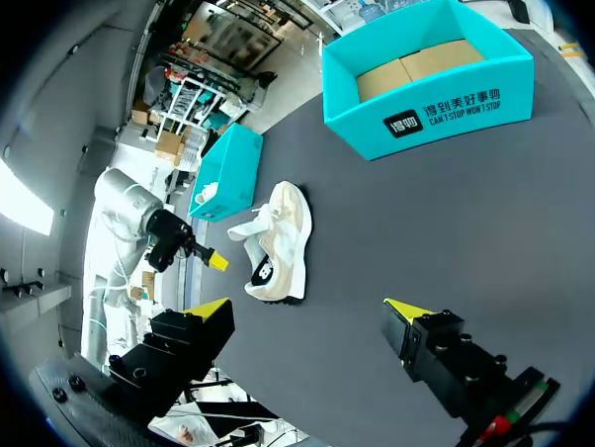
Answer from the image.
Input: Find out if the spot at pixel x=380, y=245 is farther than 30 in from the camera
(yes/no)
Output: No
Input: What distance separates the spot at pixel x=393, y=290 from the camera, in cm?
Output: Around 30.2 cm
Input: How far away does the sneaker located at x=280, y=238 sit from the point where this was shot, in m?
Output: Around 0.430 m
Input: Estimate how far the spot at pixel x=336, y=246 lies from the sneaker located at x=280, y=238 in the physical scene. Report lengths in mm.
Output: Around 117 mm
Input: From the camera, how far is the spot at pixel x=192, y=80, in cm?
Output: Around 239.0 cm
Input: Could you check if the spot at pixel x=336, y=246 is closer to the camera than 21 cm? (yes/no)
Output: No
